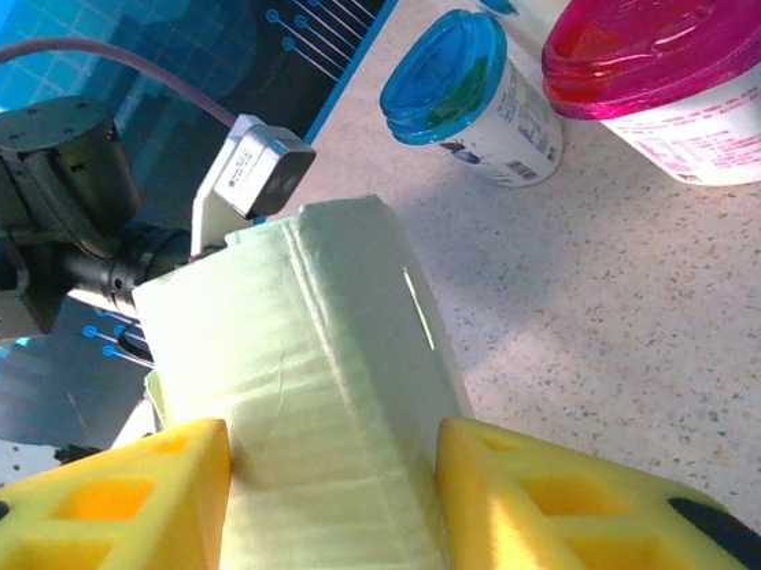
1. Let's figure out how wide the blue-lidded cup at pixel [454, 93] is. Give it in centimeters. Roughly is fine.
About 8 centimeters.
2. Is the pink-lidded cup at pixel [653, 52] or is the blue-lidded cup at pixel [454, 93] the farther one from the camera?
The blue-lidded cup.
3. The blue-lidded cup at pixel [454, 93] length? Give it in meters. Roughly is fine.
About 0.12 meters.
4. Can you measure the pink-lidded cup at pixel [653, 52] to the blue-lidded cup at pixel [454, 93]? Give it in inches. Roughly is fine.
About 5 inches.
